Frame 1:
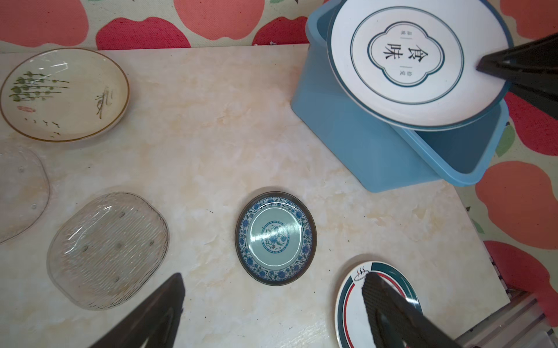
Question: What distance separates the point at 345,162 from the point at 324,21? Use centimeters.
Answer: About 25.1 centimeters

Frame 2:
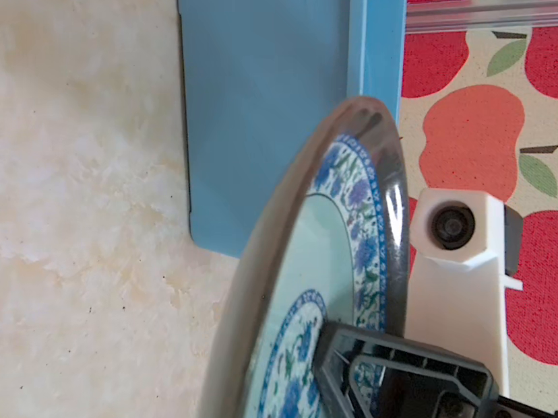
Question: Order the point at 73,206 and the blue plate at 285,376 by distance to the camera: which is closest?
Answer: The blue plate at 285,376

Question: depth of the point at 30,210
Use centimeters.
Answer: About 28.9 centimeters

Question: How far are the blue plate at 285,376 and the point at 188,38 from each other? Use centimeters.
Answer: About 37.2 centimeters

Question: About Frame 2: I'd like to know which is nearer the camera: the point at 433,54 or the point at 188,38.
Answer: The point at 188,38

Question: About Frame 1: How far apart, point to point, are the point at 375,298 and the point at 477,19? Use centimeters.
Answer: About 32.6 centimeters

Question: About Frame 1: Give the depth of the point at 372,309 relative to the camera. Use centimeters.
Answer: About 8.7 centimeters

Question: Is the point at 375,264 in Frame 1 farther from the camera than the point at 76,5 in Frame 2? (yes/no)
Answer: Yes

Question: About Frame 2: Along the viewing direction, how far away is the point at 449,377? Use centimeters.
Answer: About 18.4 centimeters

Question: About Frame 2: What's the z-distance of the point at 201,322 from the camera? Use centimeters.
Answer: About 55.1 centimeters

